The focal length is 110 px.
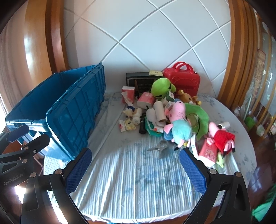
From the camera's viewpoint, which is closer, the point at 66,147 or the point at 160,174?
the point at 66,147

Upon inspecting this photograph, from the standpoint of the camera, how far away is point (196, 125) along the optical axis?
491 millimetres

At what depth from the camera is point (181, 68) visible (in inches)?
29.46

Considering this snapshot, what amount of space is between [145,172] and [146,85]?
0.58 m

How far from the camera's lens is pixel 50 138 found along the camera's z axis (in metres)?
0.26

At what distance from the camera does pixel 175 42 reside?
640 millimetres

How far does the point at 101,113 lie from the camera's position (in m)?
0.68

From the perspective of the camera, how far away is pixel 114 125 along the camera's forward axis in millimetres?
596

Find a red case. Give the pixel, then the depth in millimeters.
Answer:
(182, 80), 687 millimeters

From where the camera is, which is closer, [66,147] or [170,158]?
[66,147]

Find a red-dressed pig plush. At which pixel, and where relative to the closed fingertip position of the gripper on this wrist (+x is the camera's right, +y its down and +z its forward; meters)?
(222,138), offset (0.396, 0.057, 0.231)

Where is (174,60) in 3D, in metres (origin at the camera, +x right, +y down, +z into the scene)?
(0.319, -0.469, 0.746)

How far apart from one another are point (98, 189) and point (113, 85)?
78.0cm

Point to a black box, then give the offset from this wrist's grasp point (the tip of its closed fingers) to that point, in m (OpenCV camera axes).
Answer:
(138, 80), offset (0.015, -0.300, 0.589)

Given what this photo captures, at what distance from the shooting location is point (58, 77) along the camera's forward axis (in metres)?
0.61

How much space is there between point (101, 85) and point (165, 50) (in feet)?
1.85

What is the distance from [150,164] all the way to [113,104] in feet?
1.66

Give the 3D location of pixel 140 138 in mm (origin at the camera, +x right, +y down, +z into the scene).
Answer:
(24, 106, 527)

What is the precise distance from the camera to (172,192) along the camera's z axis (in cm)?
31.7

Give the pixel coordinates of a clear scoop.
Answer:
[161,149]

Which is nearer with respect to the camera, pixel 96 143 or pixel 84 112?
pixel 84 112
